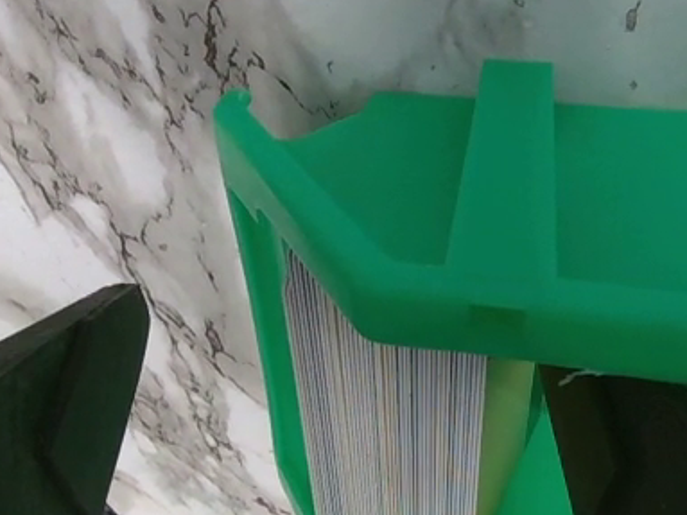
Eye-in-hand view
Question: Pick the farther one: the spot at (668, 9) or the spot at (140, 155).
(a) the spot at (140, 155)
(b) the spot at (668, 9)
Answer: a

Question: I'd like the distance from the camera to the spot at (626, 474).
(a) 213 millimeters
(b) 99 millimeters
(c) 46 millimeters
Answer: b

Question: Calculate the distance from the spot at (330, 445) to the spot at (626, 474).
(a) 66 millimeters
(b) 37 millimeters
Answer: a

Question: Guess how far the spot at (253, 164) is from the lens.
(a) 76 millimeters
(b) 118 millimeters
(c) 185 millimeters
Answer: b

Question: How far off is the spot at (330, 445) from whoever took this picture?
(a) 149 millimeters
(b) 288 millimeters
Answer: a

Question: The spot at (668, 9) is how far from the spot at (140, 155)?
(a) 129 millimeters
(b) 65 millimeters
(c) 254 millimeters
Answer: a

Question: Camera-to-spot at (366, 201) range?
(a) 33 millimeters
(b) 62 millimeters
(c) 114 millimeters
(d) 211 millimeters
Answer: c

Question: Camera-to-spot at (384, 140) range?
(a) 266 millimeters
(b) 189 millimeters
(c) 134 millimeters
(d) 375 millimeters
Answer: c

